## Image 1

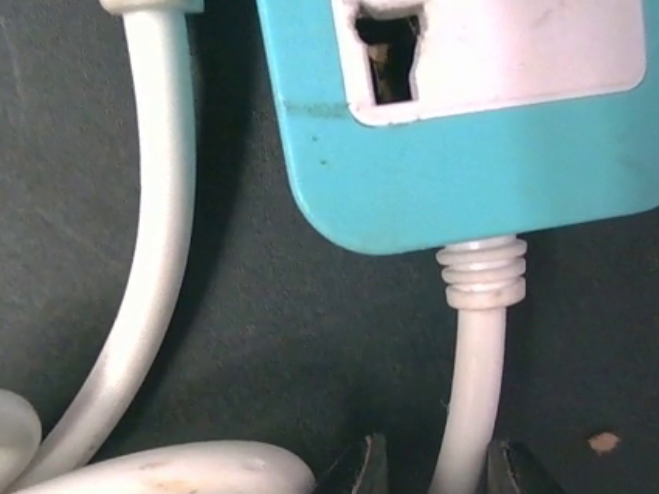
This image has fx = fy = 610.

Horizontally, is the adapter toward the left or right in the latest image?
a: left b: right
b: right

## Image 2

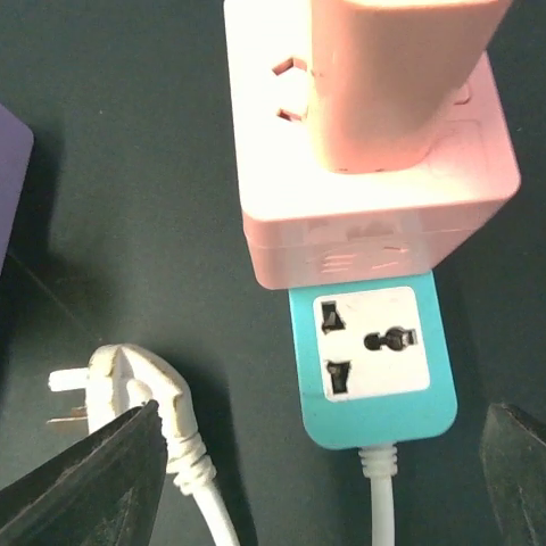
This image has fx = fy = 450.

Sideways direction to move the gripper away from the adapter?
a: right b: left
b: left

